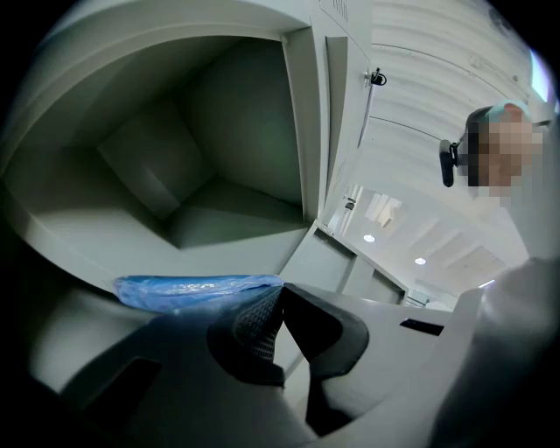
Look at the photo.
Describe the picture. A wide-angle view shows a black-fingered gripper at a blue plastic-looking packet in front of an open, empty pale locker, with a person and a white ceiling at the right.
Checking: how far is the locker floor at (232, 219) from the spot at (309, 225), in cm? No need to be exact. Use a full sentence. distance from the locker floor at (232, 219) to the spot at (309, 225) is roughly 18 cm
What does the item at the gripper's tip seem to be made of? It looks like thin, shiny plastic film.
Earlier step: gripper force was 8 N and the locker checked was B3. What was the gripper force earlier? 8 N
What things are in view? An open locker compartment, a shiny blue packet, black gripper fingers, more lockers, ceiling lights and a person with a blurred face.
